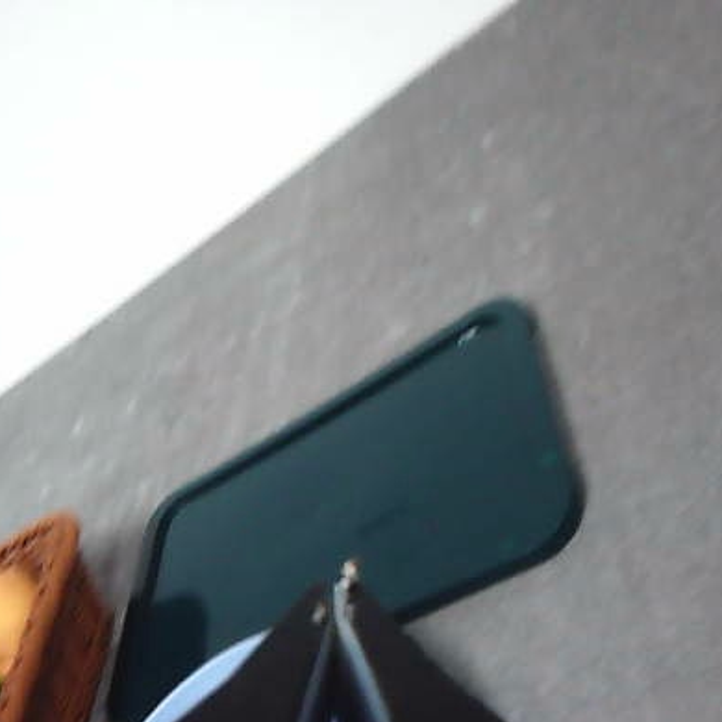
Question: How much lateral travel brings the tool tip in line with the brown wicker basket located at 37,717?
Options: 14.2 cm left | 14.2 cm right
Answer: 14.2 cm left

Question: How much more forward travel do the fingers need to be level with the brown wicker basket located at 37,717?
Options: 12.0 cm | 22.1 cm
Answer: 22.1 cm

